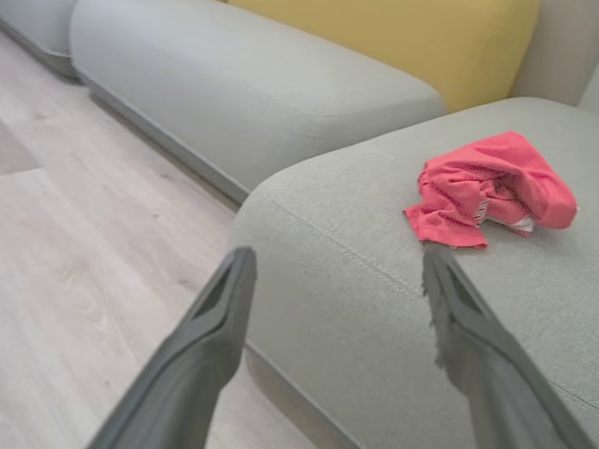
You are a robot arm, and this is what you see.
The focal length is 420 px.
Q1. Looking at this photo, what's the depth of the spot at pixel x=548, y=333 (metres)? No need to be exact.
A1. 0.37

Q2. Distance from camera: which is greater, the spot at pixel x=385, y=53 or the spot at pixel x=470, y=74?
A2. spot at pixel x=385, y=53

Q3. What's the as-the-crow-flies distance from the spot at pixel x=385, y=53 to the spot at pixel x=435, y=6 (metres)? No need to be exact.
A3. 0.21

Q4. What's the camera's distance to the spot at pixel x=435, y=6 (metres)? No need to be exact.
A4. 1.12

